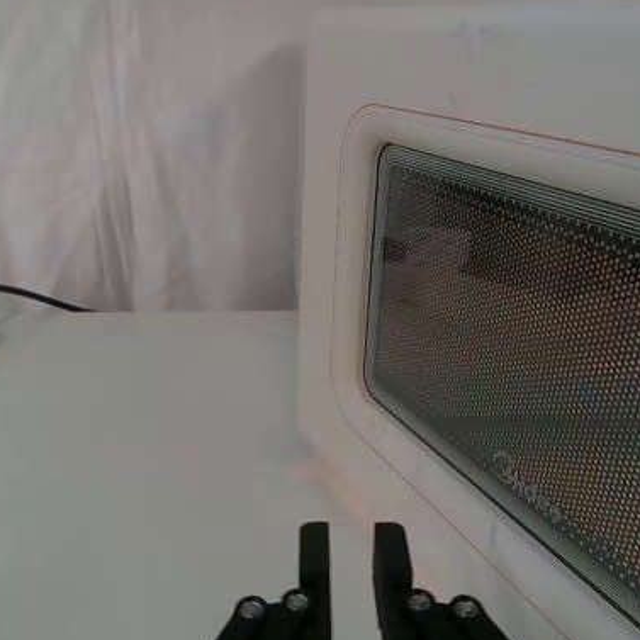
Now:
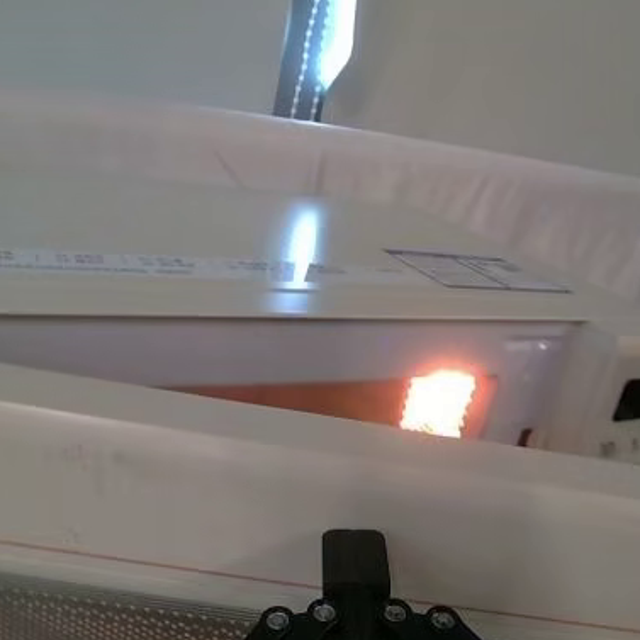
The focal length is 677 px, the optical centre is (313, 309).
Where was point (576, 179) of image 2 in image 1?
out of view
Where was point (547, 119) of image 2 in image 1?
out of view
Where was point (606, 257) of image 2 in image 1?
out of view
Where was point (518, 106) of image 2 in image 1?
out of view
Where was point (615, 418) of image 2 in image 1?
out of view
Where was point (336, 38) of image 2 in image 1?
out of view
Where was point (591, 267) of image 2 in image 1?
out of view
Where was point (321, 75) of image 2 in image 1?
out of view
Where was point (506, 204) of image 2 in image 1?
out of view
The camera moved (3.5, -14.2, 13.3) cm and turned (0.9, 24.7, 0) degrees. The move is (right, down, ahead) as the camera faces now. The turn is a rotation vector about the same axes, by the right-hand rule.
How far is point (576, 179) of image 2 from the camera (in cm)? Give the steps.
Same point in image 1: out of view, so can't triangulate
Depth by eye ≈ 78.1 cm
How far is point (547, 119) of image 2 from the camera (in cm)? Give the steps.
Same point in image 1: out of view, so can't triangulate
Depth by eye ≈ 97.8 cm
